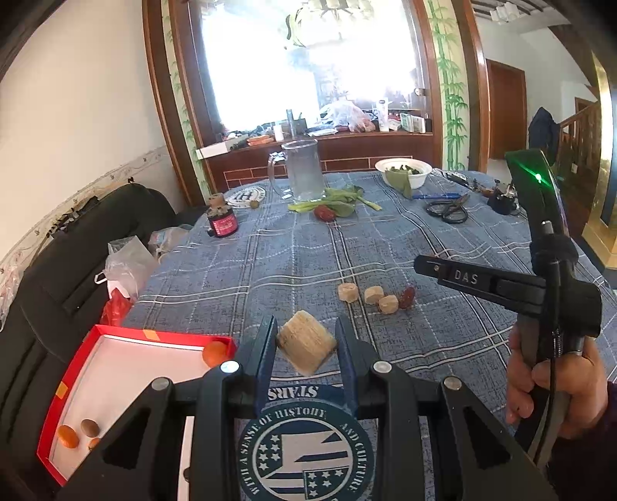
**Question:** Would you mind estimating how wide the pale beige chunk is? Round it. Tell me briefly.
**Answer:** Just about 1 in.

**Question:** I need to know which is nearer the camera, the pale beige chunk or the white bowl. Tell me briefly.
**Answer:** Should be the pale beige chunk.

**Question:** Which is nearer to the camera, would you say: the round orange fruit or the blue checked tablecloth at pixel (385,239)? Tell me briefly.
**Answer:** The round orange fruit is the nearer one.

**Question:** Estimate the distance that separates the blue checked tablecloth and the white bowl at pixel (420,165). Round it. Tell me briefly.
**Answer:** About 13 in.

